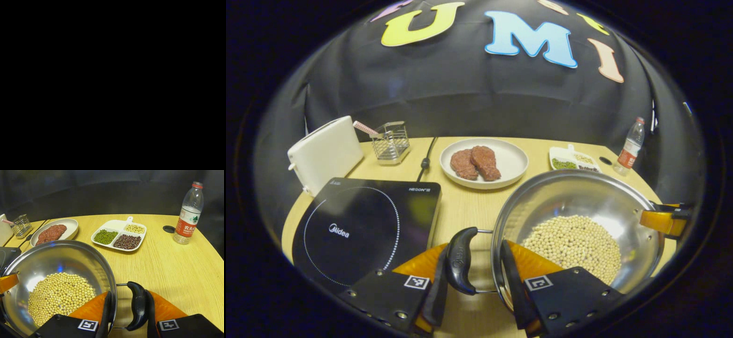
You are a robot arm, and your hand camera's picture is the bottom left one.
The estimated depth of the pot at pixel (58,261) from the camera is 9 inches.
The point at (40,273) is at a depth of 9 inches.
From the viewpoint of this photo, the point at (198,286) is 7 inches away.
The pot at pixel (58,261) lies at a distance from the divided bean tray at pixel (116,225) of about 10 inches.
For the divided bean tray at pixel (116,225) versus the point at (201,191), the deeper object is the divided bean tray at pixel (116,225).
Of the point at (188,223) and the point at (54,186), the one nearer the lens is the point at (188,223).
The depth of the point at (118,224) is 16 inches.
